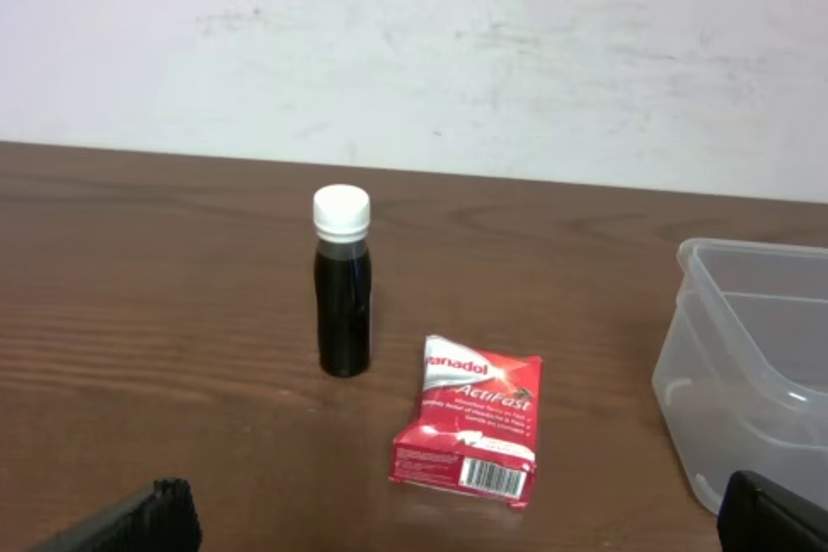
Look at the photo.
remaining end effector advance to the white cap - 8.4 inches
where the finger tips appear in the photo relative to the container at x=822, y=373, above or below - Below
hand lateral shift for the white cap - Left: 2.1 inches
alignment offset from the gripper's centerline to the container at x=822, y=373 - Right: 10.1 inches / down: 5.2 inches
